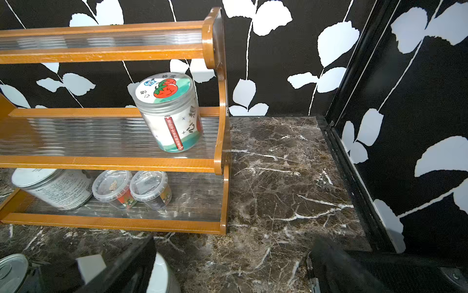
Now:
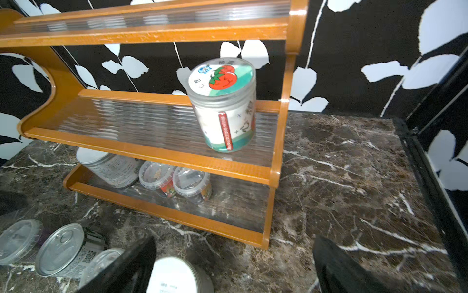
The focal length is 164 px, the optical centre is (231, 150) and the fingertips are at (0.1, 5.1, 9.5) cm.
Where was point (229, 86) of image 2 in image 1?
[171, 94]
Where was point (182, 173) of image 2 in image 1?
[139, 181]
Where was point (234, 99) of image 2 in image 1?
[176, 104]
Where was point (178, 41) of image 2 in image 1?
[121, 60]
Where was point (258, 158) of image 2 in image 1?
[206, 153]
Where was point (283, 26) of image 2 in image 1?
[200, 50]
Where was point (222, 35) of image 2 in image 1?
[157, 55]
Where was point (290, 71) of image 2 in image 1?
[223, 82]
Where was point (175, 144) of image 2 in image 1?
[130, 152]
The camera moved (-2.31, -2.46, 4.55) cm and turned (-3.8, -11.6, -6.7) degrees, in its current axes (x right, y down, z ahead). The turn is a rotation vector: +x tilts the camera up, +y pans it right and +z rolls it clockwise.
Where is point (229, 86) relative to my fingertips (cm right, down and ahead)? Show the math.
Same point in image 1: (171, 94)
Lens distortion: small
Without the rotation = (171, 94) rotated by (3.8, 11.6, 6.7) degrees = (213, 80)
Shift in x = 213 - 229 = -16 px
Pixels from centre = 213 - 231 = -18 px
Depth = (focal length * move right - pixels from centre * move ahead) / shift = (164 * (-2.31) - (-18) * 4.55) / (-16) = (-378.84 - (-81.9)) / (-16) = -296.94 / (-16) = 18.6 cm
Right of the camera ~ -0.2 cm
Down from the camera ~ -6.8 cm
Offset = (right, down, depth) - fingertips = (-0.2, -6.8, 18.6) - (0.1, 5.1, 9.5) = (-0.3, -11.9, 9.1) cm
Is that point where the fingertips would close? no
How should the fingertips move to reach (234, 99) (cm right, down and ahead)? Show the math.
Same point in image 1: (176, 104)
Lens distortion: small
Without the rotation = (176, 104) rotated by (3.8, 11.6, 6.7) degrees = (216, 90)
Shift in x = 216 - 234 = -18 px
Pixels from centre = 216 - 231 = -15 px
Depth = (focal length * move right - pixels from centre * move ahead) / shift = (164 * (-2.31) - (-15) * 4.55) / (-18) = (-378.84 - (-68.25)) / (-18) = -310.59 / (-18) = 17.3 cm
Right of the camera ~ 0.3 cm
Down from the camera ~ -5.0 cm
Offset = (right, down, depth) - fingertips = (0.3, -5.0, 17.3) - (0.1, 5.1, 9.5) = (0.2, -10.1, 7.8) cm
Is that point where the fingertips would close? no
